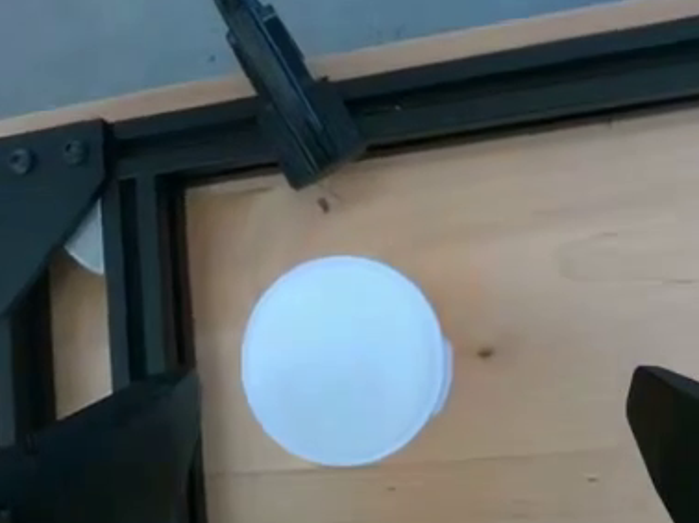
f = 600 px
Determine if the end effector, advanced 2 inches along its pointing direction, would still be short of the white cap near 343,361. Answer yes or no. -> no
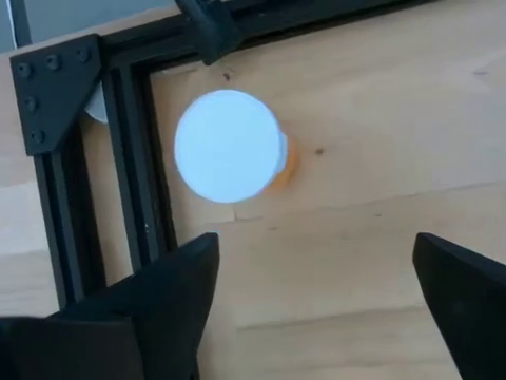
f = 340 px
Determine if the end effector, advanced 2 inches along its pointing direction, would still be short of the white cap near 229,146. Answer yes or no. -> no
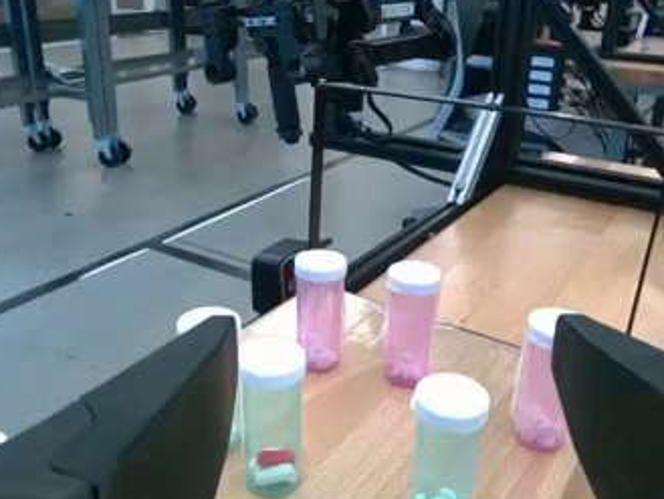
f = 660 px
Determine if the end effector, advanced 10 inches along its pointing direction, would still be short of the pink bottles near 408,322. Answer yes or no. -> no
